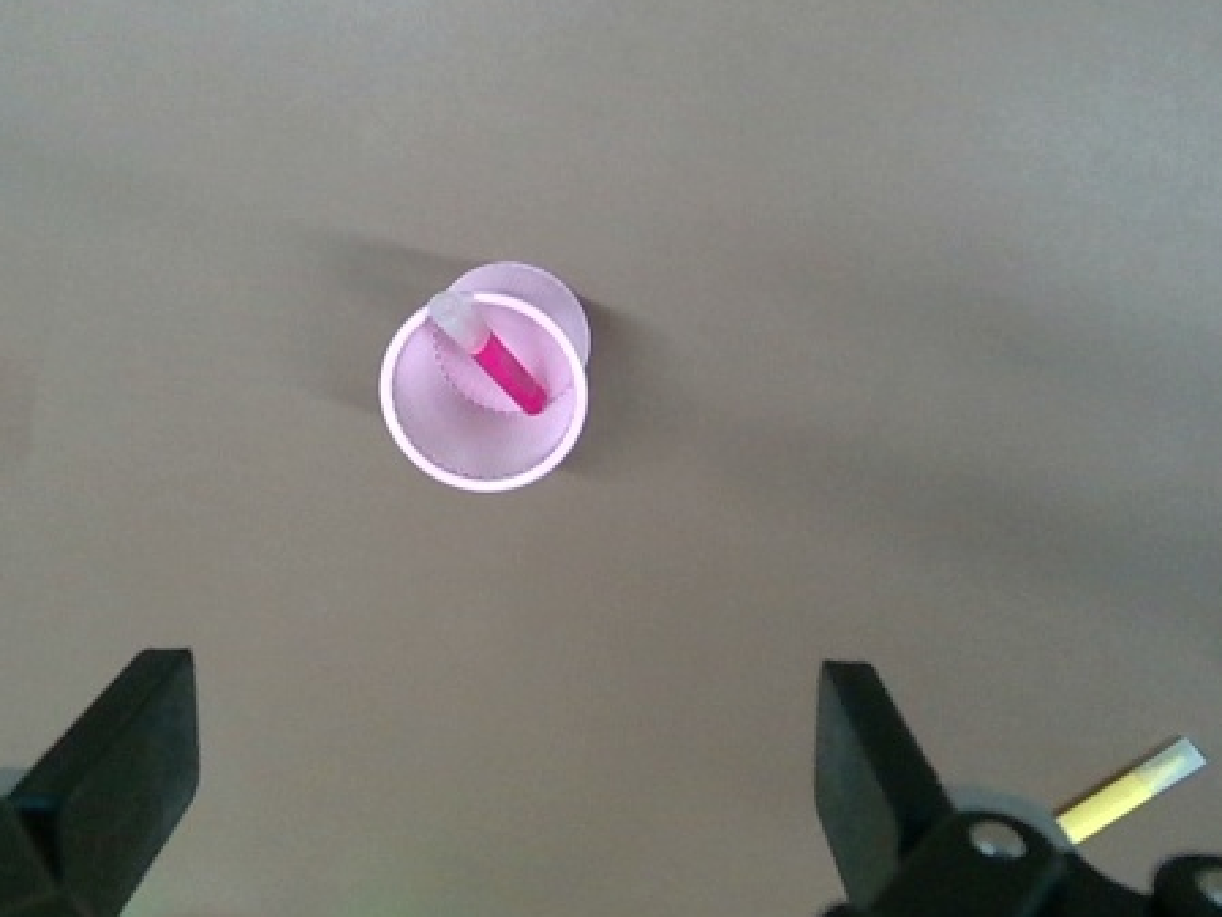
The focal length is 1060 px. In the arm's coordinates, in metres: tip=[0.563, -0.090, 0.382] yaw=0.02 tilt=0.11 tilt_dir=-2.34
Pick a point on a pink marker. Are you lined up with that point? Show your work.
Pink marker: pixel (453, 311)
Going straight down, the gripper lands at: (611, 322)
Error right in the picture ≈ -0.061 m
Error up in the picture ≈ 0.023 m
Picture right, in the arm's axes = (cos(yaw), sin(yaw)) = (cos(0.02), sin(0.02)) = (1.000, 0.020)
Picture up, in the arm's axes = (-sin(yaw), cos(yaw)) = (-0.020, 1.000)
Move = error right × picture right + error up × picture up = -0.061 × (1.000, 0.020) + 0.023 × (-0.020, 1.000) = (-0.061, 0.022) m
New position = tip + move = (0.563, -0.090) + (-0.061, 0.022) = (0.502, -0.068) m
Length of the move = √((-0.061)² + 0.022²) = 0.065 m
Lined up (within 0.02 m)? 0.065 ≥ 0.02, so no
